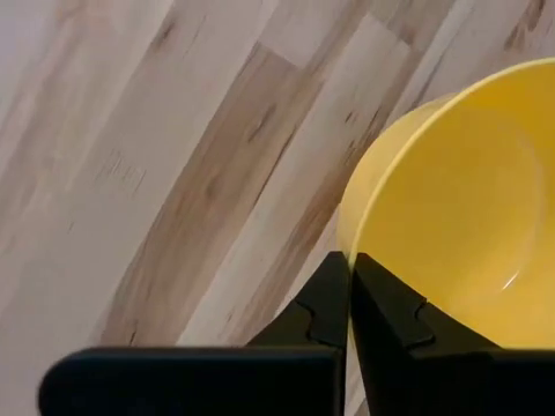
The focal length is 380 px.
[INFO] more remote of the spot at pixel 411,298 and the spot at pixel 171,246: spot at pixel 171,246
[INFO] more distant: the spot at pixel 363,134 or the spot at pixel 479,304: spot at pixel 363,134
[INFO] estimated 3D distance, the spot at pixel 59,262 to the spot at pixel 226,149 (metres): 0.11
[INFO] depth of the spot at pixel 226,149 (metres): 0.22
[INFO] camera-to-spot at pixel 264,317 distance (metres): 0.24
